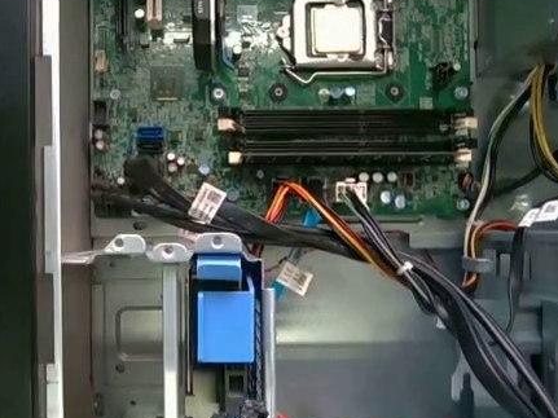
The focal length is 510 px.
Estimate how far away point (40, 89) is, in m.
0.178
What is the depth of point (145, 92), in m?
0.331
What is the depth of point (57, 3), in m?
0.181
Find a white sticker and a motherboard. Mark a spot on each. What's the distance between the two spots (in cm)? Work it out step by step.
White sticker: pixel (206, 206), depth ≈ 26.0 cm
Motherboard: pixel (272, 51), depth ≈ 33.1 cm
Gap across the image ≈ 11.3 cm
Depth gap = 33.1 − 26.0 = 7.1 cm
Total distance = √(gap across the image² + depth gap²) = √(11.3² + 7.1²) = 13.3 cm
